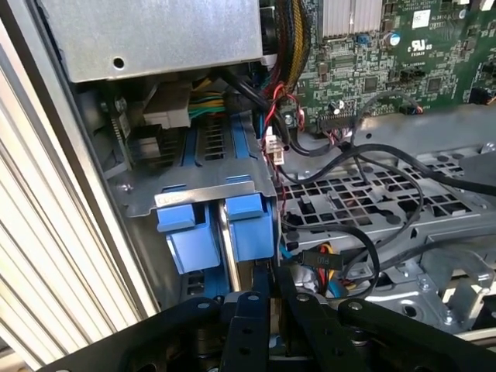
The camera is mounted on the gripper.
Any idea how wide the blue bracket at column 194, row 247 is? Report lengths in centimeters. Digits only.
2.2

